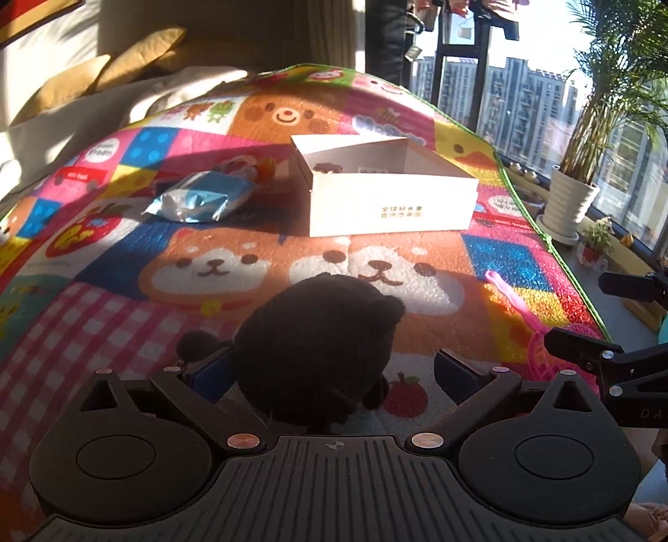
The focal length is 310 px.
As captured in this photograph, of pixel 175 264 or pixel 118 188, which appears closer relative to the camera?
pixel 175 264

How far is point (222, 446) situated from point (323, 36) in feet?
3.86

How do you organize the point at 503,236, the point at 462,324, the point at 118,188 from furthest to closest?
the point at 118,188 → the point at 503,236 → the point at 462,324

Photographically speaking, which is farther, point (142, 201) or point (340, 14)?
point (340, 14)

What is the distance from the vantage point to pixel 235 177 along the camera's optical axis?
1.157 ft

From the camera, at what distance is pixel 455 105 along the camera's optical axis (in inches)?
106.76

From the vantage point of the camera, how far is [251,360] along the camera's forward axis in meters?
0.12

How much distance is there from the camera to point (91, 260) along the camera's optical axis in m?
0.26

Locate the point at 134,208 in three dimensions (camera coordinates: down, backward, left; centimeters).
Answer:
(-9.3, -36.5, 27.9)

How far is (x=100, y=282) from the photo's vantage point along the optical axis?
0.23 meters

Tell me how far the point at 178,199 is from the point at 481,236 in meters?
0.36

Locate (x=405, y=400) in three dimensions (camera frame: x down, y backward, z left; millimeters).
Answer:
(76, -176, -43)

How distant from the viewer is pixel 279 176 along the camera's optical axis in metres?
0.47

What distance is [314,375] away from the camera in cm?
11.6

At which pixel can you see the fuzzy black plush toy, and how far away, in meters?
[317,350], 0.119 meters

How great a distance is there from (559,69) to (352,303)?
102.77 inches

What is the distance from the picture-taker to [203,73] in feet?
2.57

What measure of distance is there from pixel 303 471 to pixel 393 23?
4.506ft
